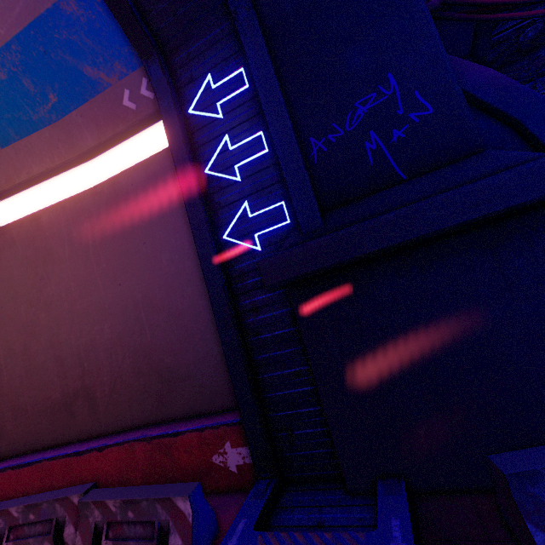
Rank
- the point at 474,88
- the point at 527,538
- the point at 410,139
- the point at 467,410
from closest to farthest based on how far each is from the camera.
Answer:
the point at 527,538
the point at 467,410
the point at 410,139
the point at 474,88

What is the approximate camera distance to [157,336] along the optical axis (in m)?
6.59

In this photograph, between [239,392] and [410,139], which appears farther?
[239,392]

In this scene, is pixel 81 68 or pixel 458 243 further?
pixel 81 68

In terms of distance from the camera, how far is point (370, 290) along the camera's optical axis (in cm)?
417

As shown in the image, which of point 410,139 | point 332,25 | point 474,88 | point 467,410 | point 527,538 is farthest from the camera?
point 474,88

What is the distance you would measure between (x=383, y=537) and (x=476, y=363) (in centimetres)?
242

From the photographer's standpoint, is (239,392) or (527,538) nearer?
(527,538)

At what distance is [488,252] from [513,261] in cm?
29

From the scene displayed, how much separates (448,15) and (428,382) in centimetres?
757

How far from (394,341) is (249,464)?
364cm

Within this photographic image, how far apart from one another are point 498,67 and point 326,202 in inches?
690

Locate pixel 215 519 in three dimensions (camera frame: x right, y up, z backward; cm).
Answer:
(-91, -396, -437)

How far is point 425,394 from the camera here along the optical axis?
12.8 ft

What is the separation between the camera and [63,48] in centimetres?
604

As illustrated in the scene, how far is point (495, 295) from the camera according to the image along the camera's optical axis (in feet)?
11.9

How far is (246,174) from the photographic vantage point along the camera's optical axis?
17.5ft

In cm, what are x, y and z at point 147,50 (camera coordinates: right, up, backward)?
(-258, 459, -563)

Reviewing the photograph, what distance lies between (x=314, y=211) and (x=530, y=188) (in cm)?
276

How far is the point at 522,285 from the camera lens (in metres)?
3.54

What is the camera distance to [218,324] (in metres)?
5.24

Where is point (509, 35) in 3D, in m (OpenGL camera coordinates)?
(10.57, 10.57, -12.14)

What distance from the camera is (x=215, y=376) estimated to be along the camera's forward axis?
610 cm
